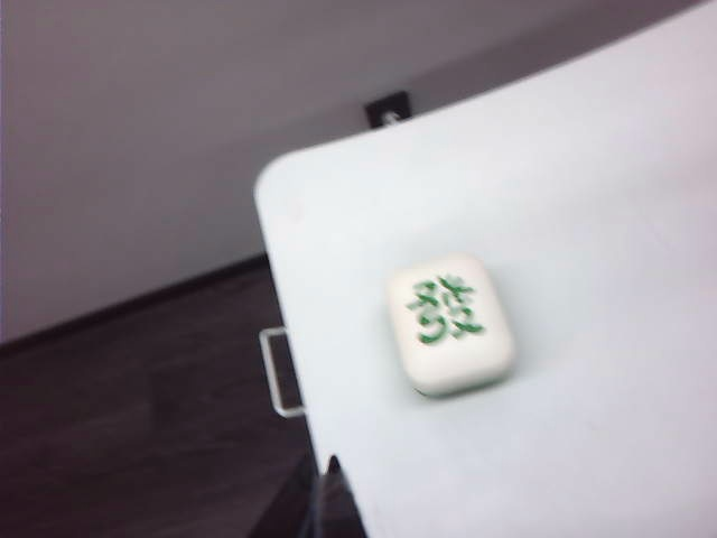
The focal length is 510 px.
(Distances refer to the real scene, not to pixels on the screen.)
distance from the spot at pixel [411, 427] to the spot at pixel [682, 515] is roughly 20 centimetres
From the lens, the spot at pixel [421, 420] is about 42 centimetres away.
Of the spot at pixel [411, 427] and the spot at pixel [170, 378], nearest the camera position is the spot at pixel [411, 427].
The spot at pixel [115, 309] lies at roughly 137 centimetres from the camera.
